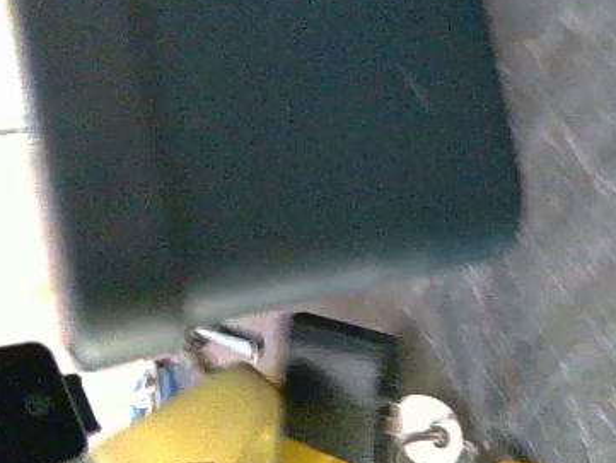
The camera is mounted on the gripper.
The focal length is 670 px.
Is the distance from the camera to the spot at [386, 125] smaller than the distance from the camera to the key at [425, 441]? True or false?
True
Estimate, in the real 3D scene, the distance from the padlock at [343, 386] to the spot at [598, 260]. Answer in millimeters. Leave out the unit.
75
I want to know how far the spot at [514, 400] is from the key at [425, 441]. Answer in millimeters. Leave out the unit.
37
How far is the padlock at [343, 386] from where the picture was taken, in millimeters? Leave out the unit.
157
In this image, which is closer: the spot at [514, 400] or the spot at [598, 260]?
spot at [598, 260]
